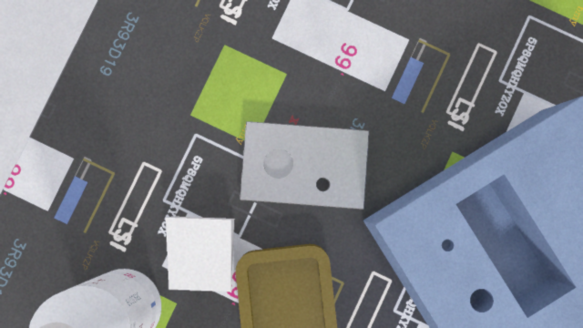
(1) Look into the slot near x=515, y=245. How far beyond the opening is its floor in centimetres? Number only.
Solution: 3.6
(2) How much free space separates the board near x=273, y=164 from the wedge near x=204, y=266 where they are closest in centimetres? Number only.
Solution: 1.5
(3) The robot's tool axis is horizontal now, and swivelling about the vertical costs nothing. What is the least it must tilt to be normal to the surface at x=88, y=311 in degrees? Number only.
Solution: 29
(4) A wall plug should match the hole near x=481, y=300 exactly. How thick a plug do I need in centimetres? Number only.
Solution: 1.5
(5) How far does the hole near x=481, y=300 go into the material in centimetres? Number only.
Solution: 2.5
